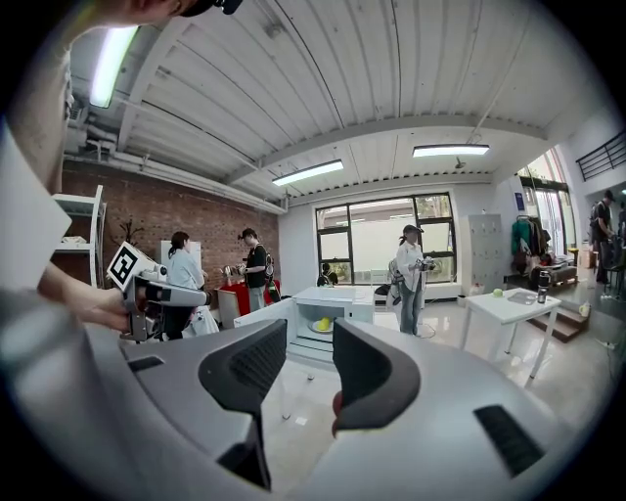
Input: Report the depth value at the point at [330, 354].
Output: 65 cm
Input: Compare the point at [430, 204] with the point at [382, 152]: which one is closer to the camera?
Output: the point at [382, 152]
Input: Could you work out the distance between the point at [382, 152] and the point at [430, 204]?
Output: 201 cm
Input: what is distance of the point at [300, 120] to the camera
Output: 151 cm
